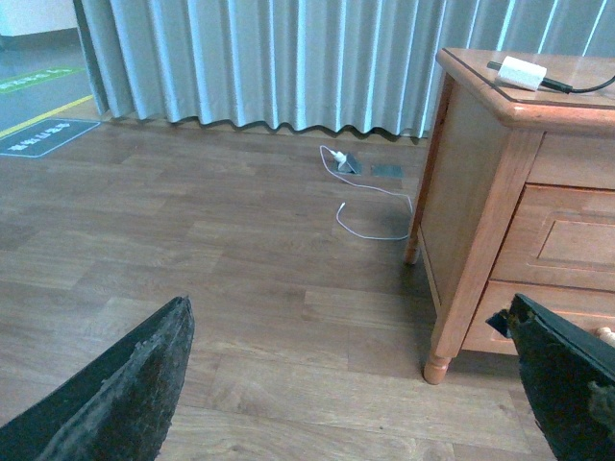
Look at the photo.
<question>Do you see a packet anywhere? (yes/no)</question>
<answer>No.</answer>
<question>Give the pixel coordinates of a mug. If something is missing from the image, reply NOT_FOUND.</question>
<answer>NOT_FOUND</answer>
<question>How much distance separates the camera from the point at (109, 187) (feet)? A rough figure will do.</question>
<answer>4</answer>
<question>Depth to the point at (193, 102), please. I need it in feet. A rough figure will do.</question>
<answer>6</answer>
